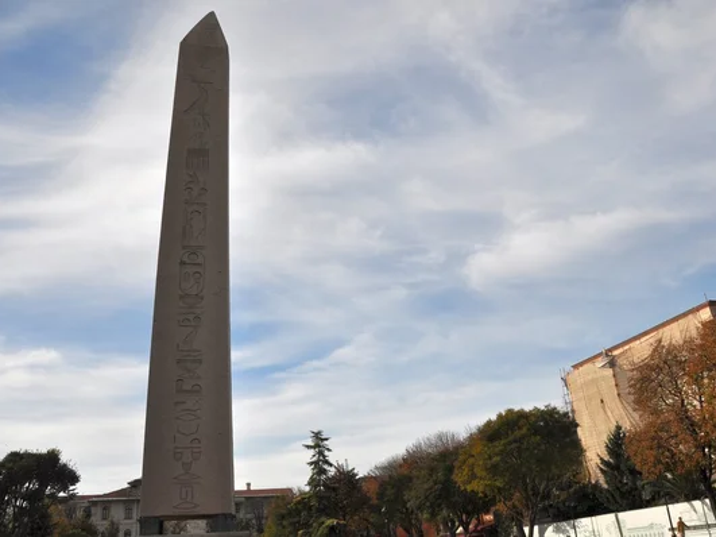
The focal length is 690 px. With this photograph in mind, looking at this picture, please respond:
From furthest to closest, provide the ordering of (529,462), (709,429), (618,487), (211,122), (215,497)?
(618,487) → (529,462) → (709,429) → (211,122) → (215,497)

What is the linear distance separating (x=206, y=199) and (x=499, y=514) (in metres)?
37.6

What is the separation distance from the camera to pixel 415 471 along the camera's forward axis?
42762 mm

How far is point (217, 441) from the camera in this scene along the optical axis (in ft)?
27.2

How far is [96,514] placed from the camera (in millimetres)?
73103

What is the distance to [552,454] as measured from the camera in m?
30.8

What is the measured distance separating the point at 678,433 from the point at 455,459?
19.7 m

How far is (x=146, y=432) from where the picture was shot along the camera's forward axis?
26.9 feet

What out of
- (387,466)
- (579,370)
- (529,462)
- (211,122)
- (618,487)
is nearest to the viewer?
(211,122)

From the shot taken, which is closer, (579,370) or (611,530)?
(611,530)

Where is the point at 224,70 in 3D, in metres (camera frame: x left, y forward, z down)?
(2.15, 11.10, -3.18)

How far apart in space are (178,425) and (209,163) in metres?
3.91

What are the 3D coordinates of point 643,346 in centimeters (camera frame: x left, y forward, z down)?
(-1818, 4399, 493)

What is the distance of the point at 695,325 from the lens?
38.7 meters

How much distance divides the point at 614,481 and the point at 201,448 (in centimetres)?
3292

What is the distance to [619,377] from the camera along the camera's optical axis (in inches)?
1833

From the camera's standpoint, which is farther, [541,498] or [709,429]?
[541,498]

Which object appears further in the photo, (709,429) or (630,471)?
(630,471)

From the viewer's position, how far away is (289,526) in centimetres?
3996

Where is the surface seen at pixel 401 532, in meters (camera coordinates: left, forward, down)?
(-3.94, 63.33, 24.16)

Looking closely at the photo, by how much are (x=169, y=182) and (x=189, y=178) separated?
11.6 inches

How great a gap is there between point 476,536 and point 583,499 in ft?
30.1

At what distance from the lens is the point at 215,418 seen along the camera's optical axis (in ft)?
27.6
